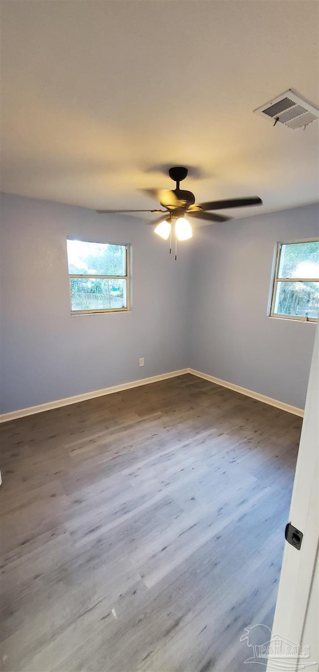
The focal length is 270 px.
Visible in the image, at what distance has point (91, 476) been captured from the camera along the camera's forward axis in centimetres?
226

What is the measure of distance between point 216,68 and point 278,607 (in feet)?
6.18

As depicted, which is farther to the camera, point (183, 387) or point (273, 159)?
point (183, 387)

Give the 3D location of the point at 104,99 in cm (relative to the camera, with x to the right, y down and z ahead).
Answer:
(-26, -112, 130)

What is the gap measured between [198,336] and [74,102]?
11.7 feet

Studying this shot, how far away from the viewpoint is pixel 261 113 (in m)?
1.36

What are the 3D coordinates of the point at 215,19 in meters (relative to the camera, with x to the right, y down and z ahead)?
(0.18, -1.03, 0.89)

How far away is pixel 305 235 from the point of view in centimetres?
307

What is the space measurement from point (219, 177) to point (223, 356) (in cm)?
255

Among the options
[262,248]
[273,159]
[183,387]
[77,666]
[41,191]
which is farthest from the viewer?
[183,387]

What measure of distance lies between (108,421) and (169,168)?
8.44 feet

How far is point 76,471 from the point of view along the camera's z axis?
2316 millimetres

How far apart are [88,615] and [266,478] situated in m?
1.57

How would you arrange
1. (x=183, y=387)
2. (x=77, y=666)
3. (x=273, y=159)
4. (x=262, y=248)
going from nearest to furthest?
(x=77, y=666) → (x=273, y=159) → (x=262, y=248) → (x=183, y=387)

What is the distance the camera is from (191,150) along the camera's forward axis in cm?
177

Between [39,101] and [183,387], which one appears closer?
[39,101]

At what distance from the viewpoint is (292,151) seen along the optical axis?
177cm

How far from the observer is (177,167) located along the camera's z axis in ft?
6.70

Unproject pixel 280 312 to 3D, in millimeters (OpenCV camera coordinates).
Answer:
(1533, -294, 3482)

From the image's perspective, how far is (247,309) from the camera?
374cm

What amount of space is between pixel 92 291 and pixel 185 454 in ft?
7.35

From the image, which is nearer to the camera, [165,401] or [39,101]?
[39,101]

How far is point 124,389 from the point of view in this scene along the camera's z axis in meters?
4.04
